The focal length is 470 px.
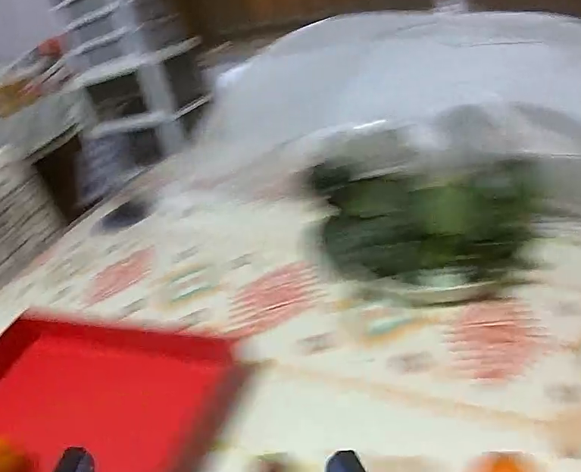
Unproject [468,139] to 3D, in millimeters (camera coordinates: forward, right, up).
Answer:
(421, 172, 98)

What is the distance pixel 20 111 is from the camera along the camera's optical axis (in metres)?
1.364

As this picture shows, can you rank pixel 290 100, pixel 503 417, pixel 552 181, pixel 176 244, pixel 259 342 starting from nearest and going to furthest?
pixel 503 417 < pixel 259 342 < pixel 552 181 < pixel 176 244 < pixel 290 100

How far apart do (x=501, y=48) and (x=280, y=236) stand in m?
0.331

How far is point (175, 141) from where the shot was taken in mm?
1509

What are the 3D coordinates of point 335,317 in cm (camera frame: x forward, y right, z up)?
(35.4, 3.5, -6.1)

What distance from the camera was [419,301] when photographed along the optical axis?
1.135ft

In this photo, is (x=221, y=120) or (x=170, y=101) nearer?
(x=221, y=120)

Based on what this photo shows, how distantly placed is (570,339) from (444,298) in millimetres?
104

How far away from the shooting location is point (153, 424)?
11.05 inches

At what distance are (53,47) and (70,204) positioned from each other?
0.746 meters

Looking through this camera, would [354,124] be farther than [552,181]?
Yes

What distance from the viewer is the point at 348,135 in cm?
62.8

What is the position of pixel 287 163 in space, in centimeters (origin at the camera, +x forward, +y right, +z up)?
(55.8, -0.2, 8.8)

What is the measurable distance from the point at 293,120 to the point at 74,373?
38.6 centimetres

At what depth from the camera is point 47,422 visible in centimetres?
29.2

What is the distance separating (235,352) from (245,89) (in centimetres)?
37.2

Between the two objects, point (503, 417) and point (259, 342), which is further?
point (259, 342)

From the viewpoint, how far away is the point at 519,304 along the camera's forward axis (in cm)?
33.3

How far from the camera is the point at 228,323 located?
1.201ft

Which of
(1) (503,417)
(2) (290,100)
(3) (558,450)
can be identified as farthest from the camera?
(2) (290,100)

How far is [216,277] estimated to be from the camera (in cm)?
43.1

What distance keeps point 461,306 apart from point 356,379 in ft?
0.357
